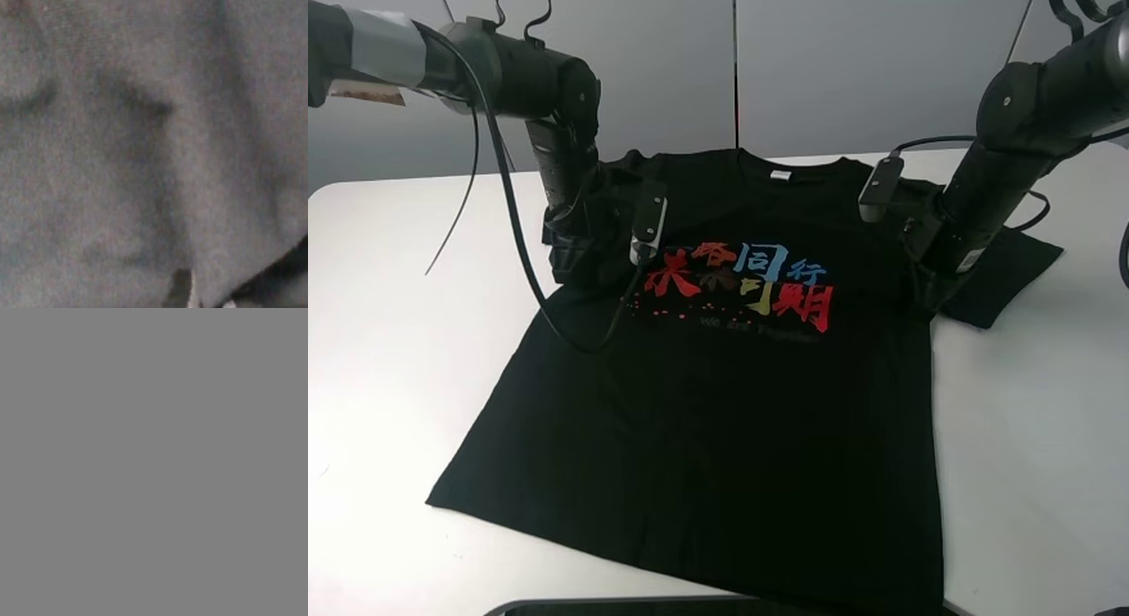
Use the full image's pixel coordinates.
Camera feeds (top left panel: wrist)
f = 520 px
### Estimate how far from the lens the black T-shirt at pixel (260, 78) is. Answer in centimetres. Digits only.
13.8

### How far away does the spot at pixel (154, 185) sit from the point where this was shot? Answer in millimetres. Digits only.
137

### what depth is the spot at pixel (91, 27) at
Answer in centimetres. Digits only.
13.9

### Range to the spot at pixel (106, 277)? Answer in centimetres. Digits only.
13.5

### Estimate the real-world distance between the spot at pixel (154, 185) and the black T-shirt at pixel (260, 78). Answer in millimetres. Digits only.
40

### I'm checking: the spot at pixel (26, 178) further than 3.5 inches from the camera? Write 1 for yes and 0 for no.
1

